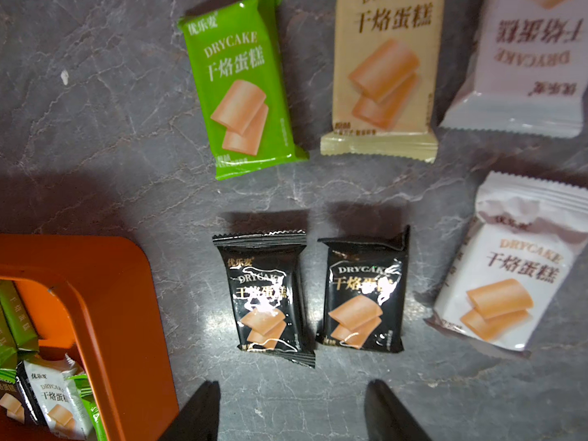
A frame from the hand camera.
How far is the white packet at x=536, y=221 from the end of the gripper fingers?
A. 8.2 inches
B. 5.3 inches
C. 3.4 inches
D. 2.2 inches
B. 5.3 inches
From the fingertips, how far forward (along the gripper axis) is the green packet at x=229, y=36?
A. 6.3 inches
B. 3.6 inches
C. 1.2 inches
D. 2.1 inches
B. 3.6 inches
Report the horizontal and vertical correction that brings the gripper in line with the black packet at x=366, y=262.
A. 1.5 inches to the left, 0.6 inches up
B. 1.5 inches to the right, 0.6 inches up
B. 1.5 inches to the right, 0.6 inches up
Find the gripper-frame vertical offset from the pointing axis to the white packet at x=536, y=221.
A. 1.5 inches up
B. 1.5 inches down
A. 1.5 inches up
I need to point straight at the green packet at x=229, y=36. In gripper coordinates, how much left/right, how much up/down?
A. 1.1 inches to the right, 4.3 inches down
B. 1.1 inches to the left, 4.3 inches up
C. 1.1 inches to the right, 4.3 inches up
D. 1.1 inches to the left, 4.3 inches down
B. 1.1 inches to the left, 4.3 inches up
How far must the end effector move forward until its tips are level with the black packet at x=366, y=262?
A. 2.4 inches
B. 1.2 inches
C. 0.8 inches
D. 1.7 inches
A. 2.4 inches
